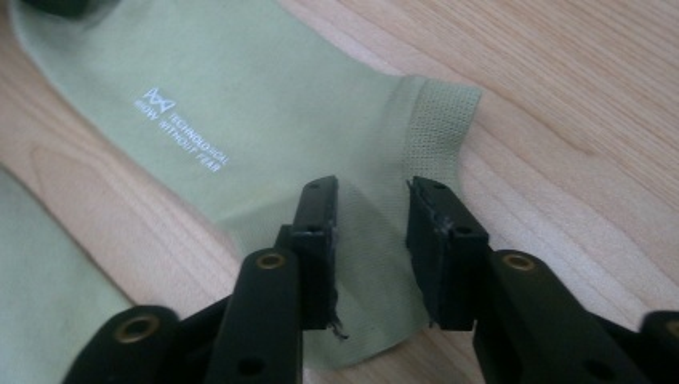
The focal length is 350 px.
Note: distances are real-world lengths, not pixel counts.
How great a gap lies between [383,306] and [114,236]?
9.2 cm

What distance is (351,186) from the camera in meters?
0.10

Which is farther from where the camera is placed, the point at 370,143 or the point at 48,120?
the point at 48,120

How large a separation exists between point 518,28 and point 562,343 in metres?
0.12

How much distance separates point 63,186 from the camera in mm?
120

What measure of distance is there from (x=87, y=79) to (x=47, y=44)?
0.069ft

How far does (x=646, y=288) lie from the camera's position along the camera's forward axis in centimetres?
10.8

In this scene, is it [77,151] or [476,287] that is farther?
[77,151]

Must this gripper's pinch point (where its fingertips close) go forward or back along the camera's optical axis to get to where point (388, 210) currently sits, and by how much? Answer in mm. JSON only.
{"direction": "back", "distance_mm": 17}

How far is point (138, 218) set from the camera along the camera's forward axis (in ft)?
0.38

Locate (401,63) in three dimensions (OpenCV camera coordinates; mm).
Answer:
(23, -47, 128)

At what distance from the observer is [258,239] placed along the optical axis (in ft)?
0.32

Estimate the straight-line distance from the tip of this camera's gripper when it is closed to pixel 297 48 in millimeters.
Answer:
58

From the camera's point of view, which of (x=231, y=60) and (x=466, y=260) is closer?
(x=466, y=260)

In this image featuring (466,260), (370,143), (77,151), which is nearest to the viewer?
(466,260)

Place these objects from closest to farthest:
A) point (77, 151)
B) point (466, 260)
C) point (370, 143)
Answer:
point (466, 260) → point (370, 143) → point (77, 151)

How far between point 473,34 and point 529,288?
104 mm

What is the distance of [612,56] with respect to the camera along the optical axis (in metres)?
0.13

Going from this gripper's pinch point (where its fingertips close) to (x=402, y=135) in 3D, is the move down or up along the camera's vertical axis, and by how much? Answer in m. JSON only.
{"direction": "up", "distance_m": 0.022}

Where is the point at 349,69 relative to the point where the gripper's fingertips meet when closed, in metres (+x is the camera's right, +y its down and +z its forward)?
(-0.005, -0.046, 0.000)

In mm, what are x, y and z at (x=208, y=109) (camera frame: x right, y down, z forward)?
(-40, -25, 108)

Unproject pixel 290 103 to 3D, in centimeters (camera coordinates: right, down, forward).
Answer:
(-1.5, -2.7, 10.7)

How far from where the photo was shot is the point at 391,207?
0.10 metres

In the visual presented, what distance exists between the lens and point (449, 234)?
7.1 centimetres

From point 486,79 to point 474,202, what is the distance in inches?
1.82

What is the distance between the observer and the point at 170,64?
0.376ft

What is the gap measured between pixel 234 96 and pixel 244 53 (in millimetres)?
17
